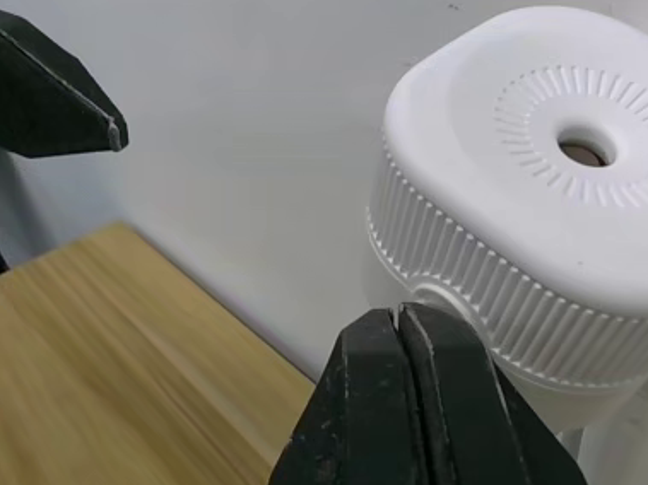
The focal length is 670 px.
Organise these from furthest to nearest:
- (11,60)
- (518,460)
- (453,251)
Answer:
(11,60), (453,251), (518,460)

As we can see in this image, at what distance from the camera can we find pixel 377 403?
6.9cm

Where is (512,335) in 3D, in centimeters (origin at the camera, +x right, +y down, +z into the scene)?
(2.5, 1.3, 8.9)

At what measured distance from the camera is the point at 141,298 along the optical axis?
0.520 metres

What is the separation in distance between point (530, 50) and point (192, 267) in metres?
0.496

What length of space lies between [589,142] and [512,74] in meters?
0.016

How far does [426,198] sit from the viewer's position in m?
0.092

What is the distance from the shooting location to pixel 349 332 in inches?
3.12

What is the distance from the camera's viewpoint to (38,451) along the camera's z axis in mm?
410

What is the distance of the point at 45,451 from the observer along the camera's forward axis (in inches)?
16.14

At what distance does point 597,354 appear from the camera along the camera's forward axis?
86 mm

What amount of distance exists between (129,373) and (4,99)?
34.5 centimetres

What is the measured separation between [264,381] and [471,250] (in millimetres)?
366

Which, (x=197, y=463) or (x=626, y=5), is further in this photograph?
(x=197, y=463)

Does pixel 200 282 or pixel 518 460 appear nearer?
pixel 518 460

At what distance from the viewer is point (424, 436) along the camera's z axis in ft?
0.223

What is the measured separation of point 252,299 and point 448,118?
431 mm

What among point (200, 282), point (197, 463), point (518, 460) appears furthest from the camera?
point (200, 282)

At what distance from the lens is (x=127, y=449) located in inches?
15.94

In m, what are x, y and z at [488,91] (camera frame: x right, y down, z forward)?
(0.026, -0.023, 0.103)

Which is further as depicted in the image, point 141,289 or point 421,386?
point 141,289

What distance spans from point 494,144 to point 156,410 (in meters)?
0.378

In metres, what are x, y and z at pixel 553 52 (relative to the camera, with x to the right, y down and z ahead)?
(0.038, -0.032, 0.110)
